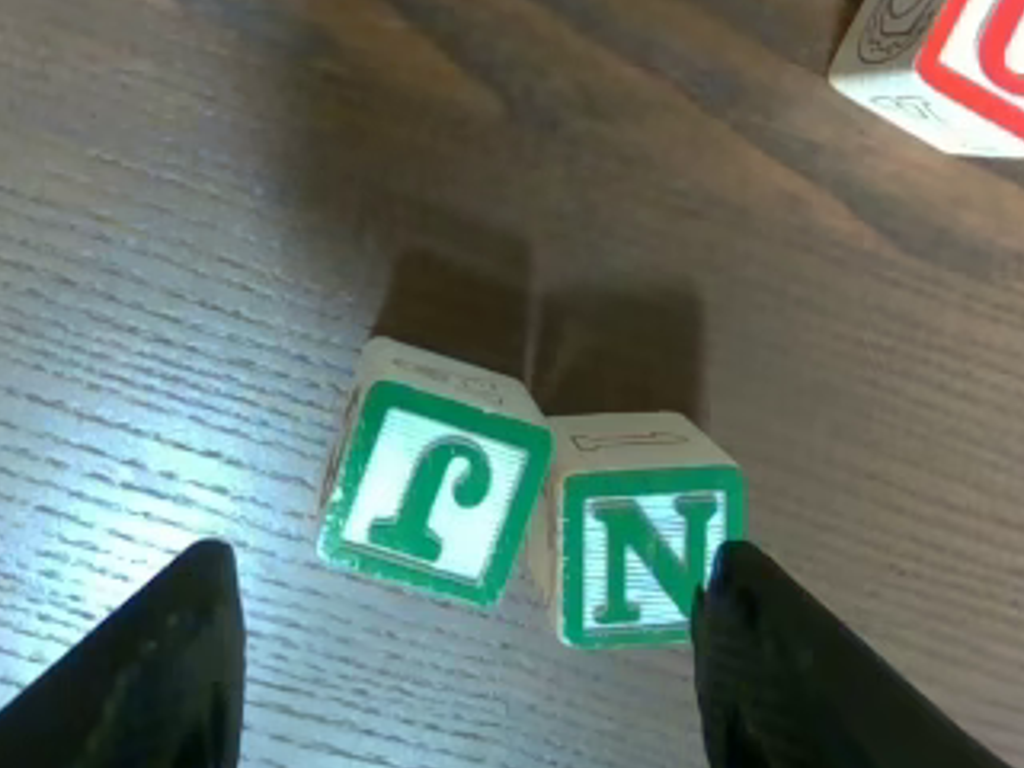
<question>Would shifting the block at (1000, 20) a little to the left in the picture bring it closer to the cube at (436, 472) there?
(A) no
(B) yes</question>
<answer>(B)</answer>
<question>If someone named the wrong side of the block at (1000, 20) for the cube at (436, 472) from the camera's view, which side would a correction say: right or left?
(A) right
(B) left</question>
<answer>(B)</answer>
